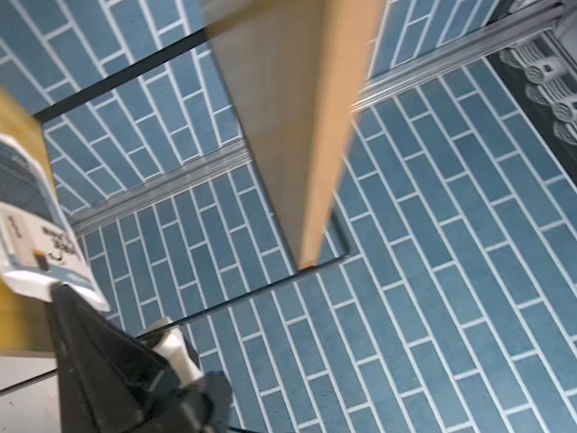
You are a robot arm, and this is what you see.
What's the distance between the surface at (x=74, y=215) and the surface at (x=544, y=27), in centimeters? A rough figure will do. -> 90 cm
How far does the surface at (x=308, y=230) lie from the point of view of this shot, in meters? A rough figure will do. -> 0.20 m
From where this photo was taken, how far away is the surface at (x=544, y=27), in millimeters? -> 866 mm
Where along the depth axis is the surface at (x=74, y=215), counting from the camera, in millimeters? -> 723 mm
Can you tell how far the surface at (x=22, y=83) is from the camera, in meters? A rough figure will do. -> 0.46 m
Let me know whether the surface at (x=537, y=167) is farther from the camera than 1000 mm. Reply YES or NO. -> NO
